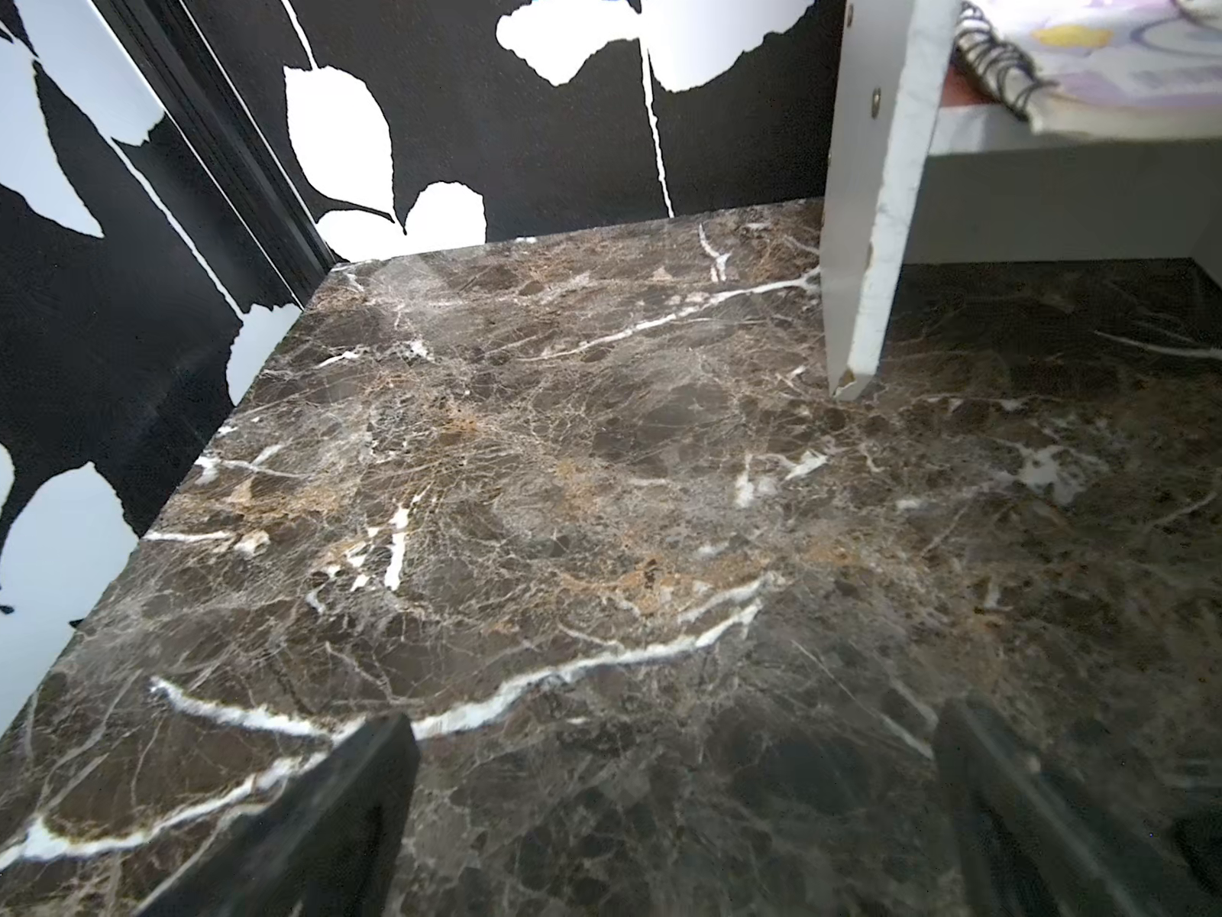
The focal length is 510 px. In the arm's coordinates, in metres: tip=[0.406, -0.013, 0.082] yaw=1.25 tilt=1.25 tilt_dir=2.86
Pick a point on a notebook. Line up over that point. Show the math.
Notebook: pixel (1097, 68)
Going straight down, the gripper lands at: (689, 821)
Offset right in the picture ≈ 0.110 m
Offset up in the picture ≈ 0.109 m
Picture right, in the arm's axes = (cos(yaw), sin(yaw)) = (cos(1.25), sin(1.25)) = (0.315, 0.949)
Picture up, in the arm's axes = (-sin(yaw), cos(yaw)) = (-0.949, 0.315)
Move = offset right × picture right + offset up × picture up = 0.110 × (0.315, 0.949) + 0.109 × (-0.949, 0.315) = (-0.069, 0.139) m
New position = tip + move = (0.406, -0.013) + (-0.069, 0.139) = (0.337, 0.126) m
Length of the move = √((-0.069)² + 0.139²) = 0.155 m
Lined up to begin with (within 0.02 m)? 0.155 ≥ 0.02, so no
